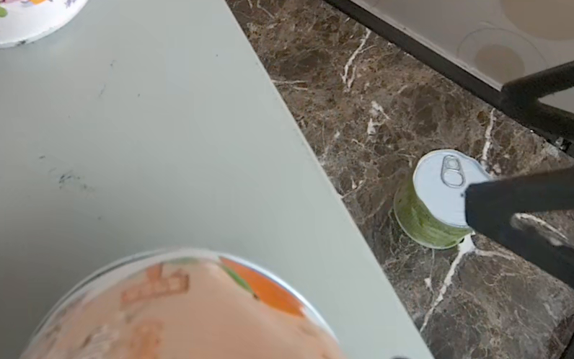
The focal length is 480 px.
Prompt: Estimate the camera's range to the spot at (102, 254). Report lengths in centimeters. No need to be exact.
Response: It's 15 cm away.

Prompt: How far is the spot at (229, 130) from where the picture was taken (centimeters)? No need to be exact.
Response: Roughly 17 cm.

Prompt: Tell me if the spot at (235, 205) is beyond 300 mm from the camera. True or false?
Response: False

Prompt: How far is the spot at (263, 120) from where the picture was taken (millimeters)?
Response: About 177 mm.

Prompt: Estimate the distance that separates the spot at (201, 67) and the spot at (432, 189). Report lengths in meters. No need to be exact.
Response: Roughly 0.37 m in a straight line.

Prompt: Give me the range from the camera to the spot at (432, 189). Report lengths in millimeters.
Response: Around 509 mm.

